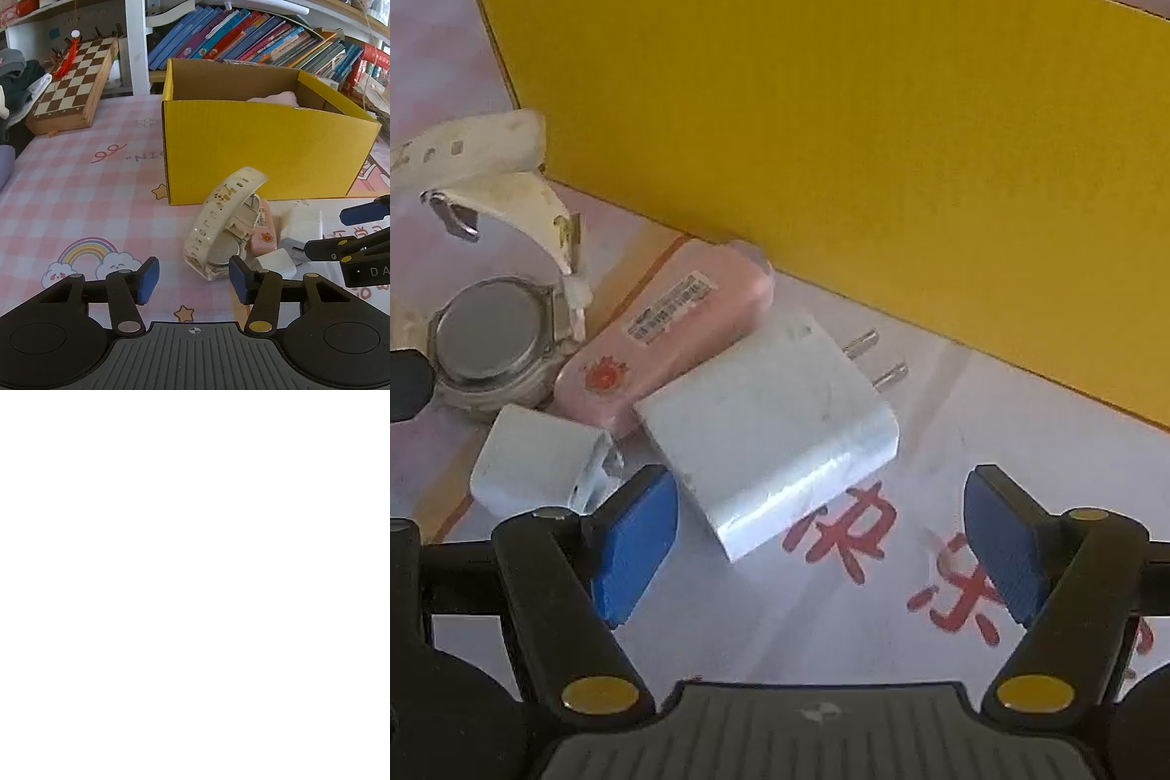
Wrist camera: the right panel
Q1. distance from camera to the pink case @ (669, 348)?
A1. 7.7 inches

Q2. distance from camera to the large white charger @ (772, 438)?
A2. 6.8 inches

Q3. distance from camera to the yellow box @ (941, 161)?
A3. 6.1 inches

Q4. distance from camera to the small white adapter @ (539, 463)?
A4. 6.9 inches

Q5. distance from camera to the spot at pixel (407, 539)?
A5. 3.2 inches

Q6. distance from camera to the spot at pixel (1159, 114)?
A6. 4.5 inches

